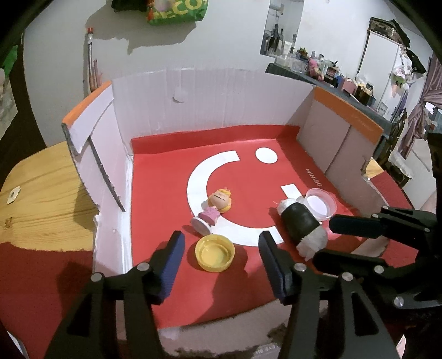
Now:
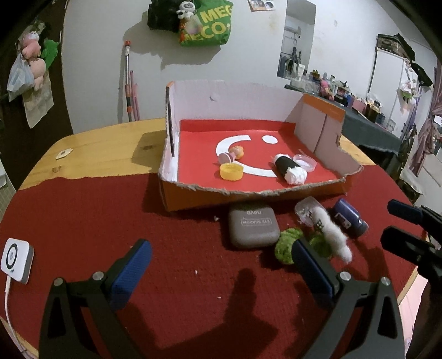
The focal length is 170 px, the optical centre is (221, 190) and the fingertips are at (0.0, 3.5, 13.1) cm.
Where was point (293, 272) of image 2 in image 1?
out of view
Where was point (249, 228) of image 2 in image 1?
out of view
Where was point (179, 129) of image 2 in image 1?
[131, 152]
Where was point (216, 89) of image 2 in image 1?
[182, 84]
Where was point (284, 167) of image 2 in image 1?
[297, 227]
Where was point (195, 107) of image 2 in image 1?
[150, 116]
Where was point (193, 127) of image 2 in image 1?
[152, 147]
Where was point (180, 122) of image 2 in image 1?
[131, 142]
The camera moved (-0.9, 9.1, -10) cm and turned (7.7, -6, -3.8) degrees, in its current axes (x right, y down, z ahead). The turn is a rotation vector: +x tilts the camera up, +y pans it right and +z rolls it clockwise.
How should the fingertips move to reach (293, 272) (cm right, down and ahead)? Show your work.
In image 1: out of view, so can't triangulate
Depth by eye ≈ 13.7 cm
Right of the camera ≈ 6.8 cm
Down from the camera ≈ 7.7 cm
Offset = (right, down, depth) - fingertips = (6.8, 7.7, 13.7) - (0.0, 3.5, 13.1) = (6.8, 4.2, 0.6) cm
Between the fingers? no
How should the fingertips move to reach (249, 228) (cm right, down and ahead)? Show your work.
In image 1: out of view, so can't triangulate
Depth by eye ≈ 15.1 cm
Right of the camera = (x - centre x) · depth / focal length = (249 - 221) · 15.1 / 170 = 2.5 cm
Down from the camera = (y - centre y) · depth / focal length = (228 - 190) · 15.1 / 170 = 3.4 cm
Offset = (right, down, depth) - fingertips = (2.5, 3.4, 15.1) - (0.0, 3.5, 13.1) = (2.5, -0.1, 2.0) cm
Between the fingers? no
